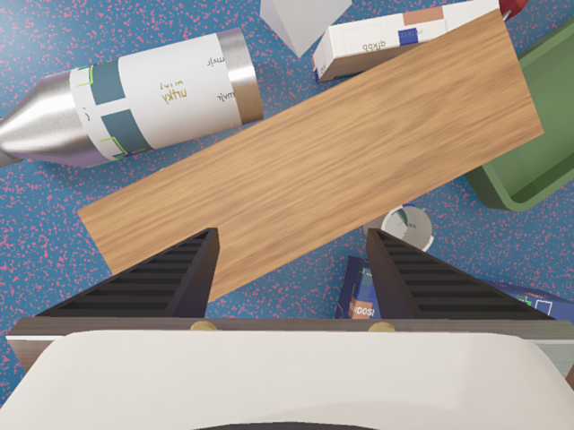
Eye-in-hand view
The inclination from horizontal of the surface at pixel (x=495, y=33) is 0 degrees.
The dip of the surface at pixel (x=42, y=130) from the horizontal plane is 29 degrees.
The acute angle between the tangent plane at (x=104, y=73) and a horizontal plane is 32 degrees.
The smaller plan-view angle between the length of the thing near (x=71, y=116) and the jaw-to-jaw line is 16 degrees.
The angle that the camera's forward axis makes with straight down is 9 degrees.
